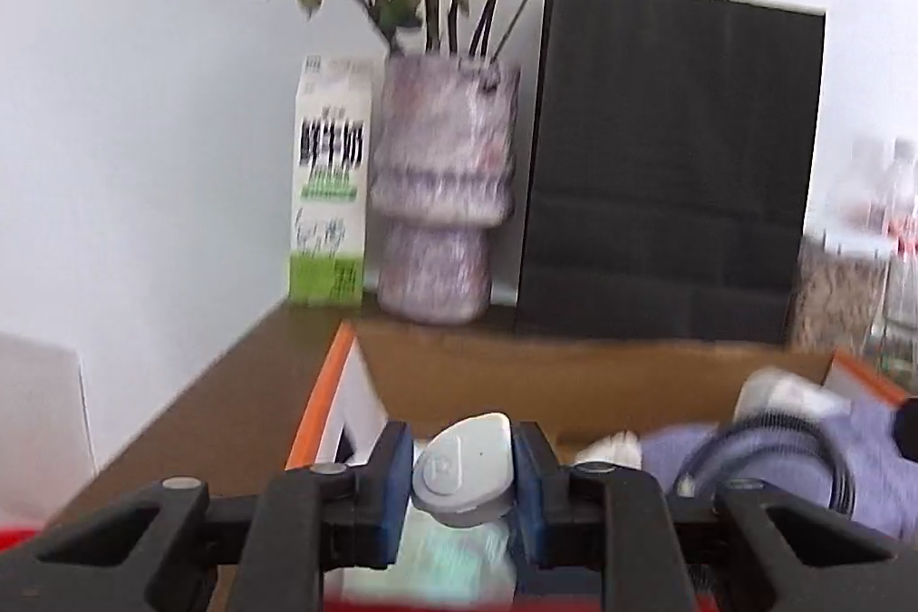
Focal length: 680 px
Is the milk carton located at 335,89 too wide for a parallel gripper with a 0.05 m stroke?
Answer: yes
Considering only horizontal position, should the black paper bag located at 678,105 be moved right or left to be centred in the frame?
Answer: left
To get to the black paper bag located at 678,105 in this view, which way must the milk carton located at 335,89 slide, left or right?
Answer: right
